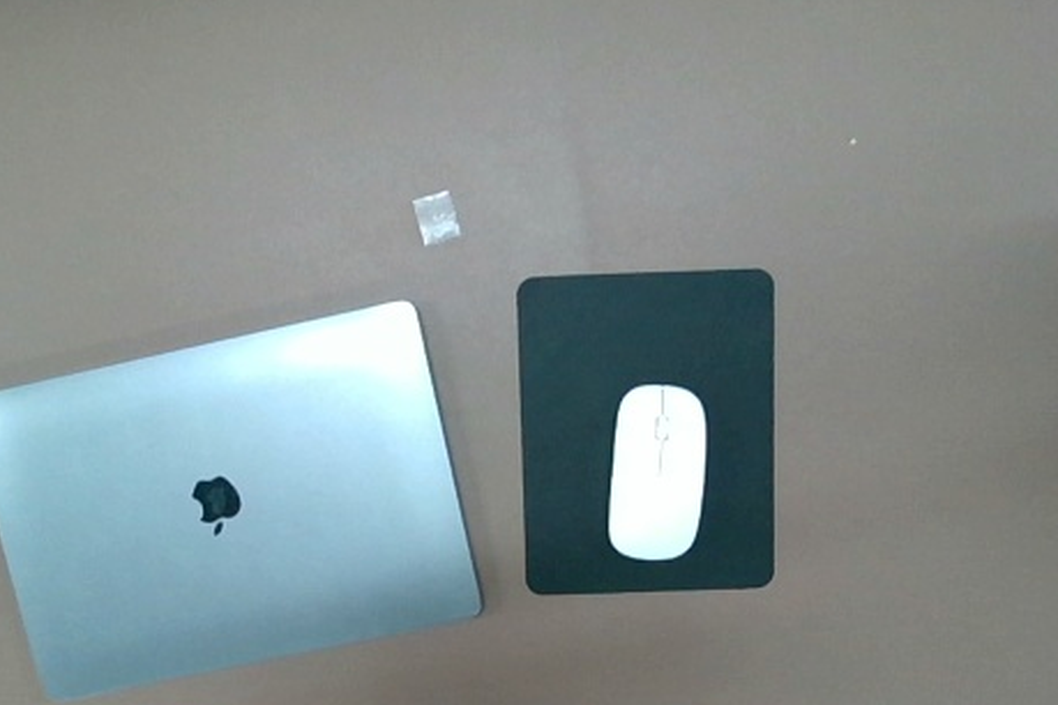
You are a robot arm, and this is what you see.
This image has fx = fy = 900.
Q1. Compute the depth of the closed silver laptop located at column 222, row 501 in camera coordinates. Report lengths in centimeters. Roughly is fine.
A1. 58

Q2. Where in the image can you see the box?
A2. can't see any box

Q3. Give a pixel on the white mouse, and its distance along the optical axis in centimeters.
A3. column 660, row 475, 58 centimeters

